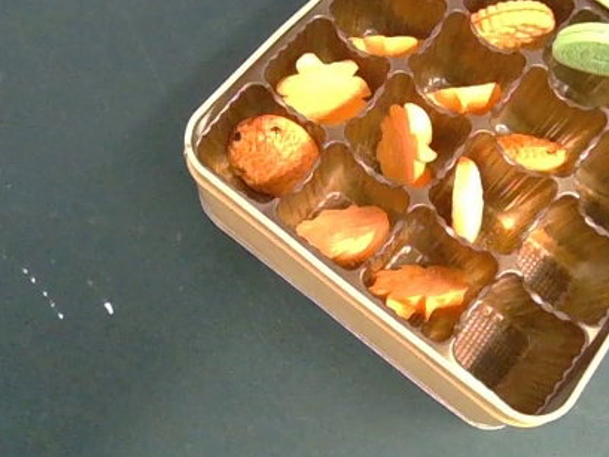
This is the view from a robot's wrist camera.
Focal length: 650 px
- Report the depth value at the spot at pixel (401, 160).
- Roughly 274 mm.
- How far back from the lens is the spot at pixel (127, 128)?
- Roughly 318 mm.
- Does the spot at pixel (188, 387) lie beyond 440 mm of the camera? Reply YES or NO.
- NO.
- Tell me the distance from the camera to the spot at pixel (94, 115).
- Roughly 320 mm.
